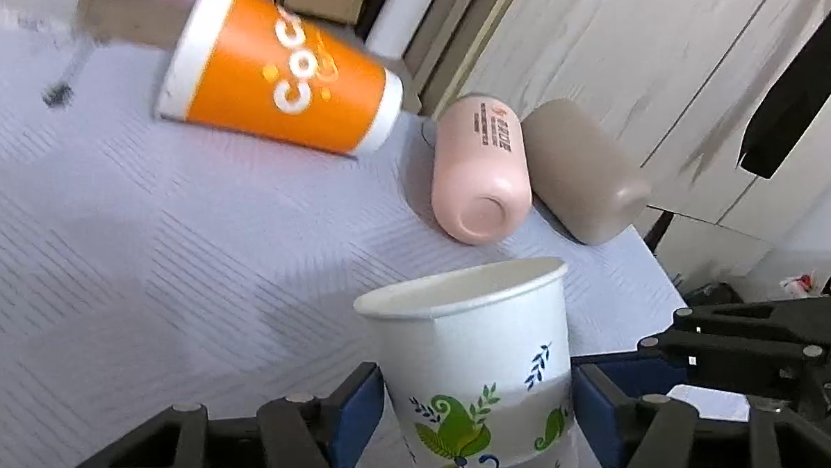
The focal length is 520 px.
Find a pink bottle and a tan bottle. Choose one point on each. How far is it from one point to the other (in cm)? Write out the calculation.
Pink bottle: at (481, 174), depth: about 28.9 cm
Tan bottle: at (581, 174), depth: about 37.4 cm
Gap across the image: about 7.6 cm
Depth gap = 37.4 - 28.9 = 8.5 cm
Straight-line distance = sqrt(gap across the image^2 + depth gap^2) = sqrt(7.6^2 + 8.5^2) = 11.4 cm
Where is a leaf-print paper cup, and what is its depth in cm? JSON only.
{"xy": [473, 346], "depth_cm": 11.8}
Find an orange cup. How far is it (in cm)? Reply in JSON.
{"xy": [249, 67], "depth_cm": 23.8}
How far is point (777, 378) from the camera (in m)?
0.151
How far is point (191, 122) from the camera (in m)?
0.266
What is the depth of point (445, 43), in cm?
65.7
